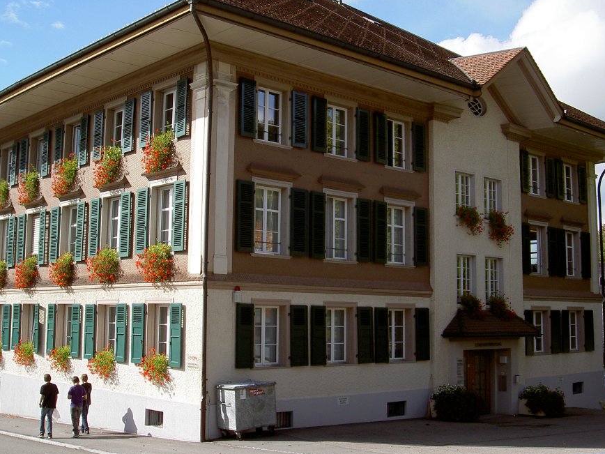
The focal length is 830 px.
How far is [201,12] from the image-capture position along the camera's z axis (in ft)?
53.9

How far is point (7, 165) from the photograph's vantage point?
2772cm

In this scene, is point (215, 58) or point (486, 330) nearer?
point (215, 58)

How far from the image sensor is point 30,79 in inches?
872

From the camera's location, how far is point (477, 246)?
24781mm

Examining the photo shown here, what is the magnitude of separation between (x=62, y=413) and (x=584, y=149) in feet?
64.7

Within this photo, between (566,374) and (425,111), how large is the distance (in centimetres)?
1084

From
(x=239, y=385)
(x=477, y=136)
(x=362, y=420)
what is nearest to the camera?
(x=239, y=385)

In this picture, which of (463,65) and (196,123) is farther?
(463,65)

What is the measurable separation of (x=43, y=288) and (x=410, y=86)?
12021 mm

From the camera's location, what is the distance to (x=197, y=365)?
58.4ft

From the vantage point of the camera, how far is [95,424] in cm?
2116

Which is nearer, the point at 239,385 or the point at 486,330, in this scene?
the point at 239,385

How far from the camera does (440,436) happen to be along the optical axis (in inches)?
748

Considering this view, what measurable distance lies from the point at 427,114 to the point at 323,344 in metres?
7.70

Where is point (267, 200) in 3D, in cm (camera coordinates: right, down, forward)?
(-82, -63, 1966)

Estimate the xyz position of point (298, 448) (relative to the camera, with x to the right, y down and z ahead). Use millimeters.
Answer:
(-77, 4385, 16567)

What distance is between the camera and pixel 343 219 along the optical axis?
70.2 ft

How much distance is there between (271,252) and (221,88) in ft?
13.0

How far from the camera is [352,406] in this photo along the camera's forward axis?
20.6 metres

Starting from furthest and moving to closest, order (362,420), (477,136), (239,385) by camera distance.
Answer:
(477,136)
(362,420)
(239,385)

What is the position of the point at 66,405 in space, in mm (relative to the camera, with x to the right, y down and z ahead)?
(-6450, 4878, 22707)

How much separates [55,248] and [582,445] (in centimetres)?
1496
